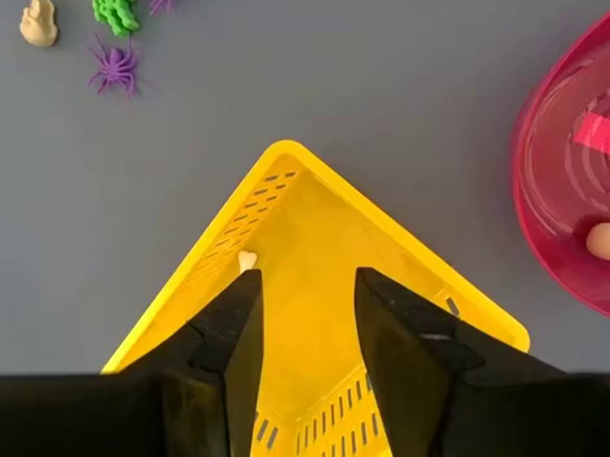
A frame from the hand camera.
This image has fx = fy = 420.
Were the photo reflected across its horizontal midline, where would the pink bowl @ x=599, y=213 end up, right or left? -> right
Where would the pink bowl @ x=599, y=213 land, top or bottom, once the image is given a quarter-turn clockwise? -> bottom
